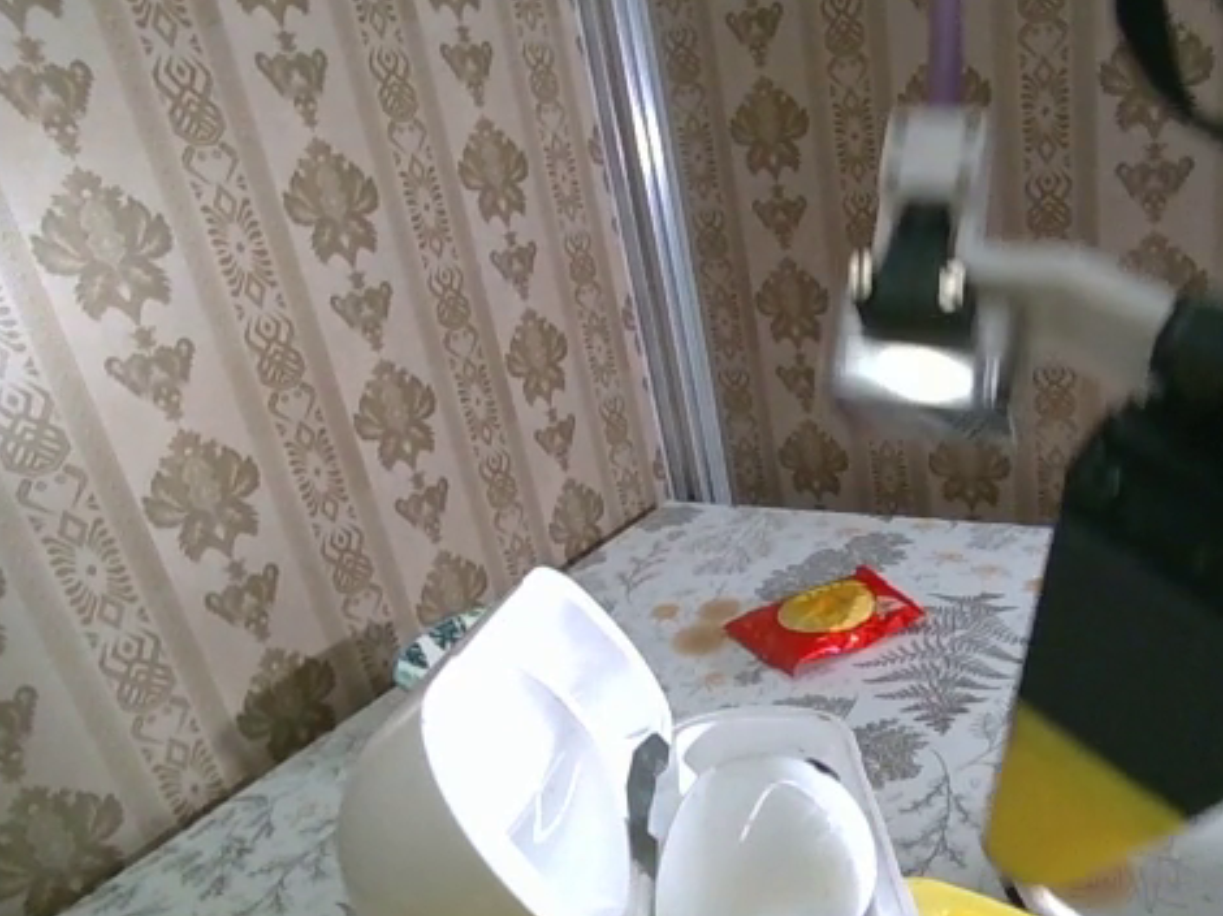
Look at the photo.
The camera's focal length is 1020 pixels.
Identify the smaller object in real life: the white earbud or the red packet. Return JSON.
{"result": "white earbud"}
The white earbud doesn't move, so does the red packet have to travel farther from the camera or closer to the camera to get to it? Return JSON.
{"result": "closer"}
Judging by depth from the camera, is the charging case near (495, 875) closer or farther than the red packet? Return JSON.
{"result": "closer"}
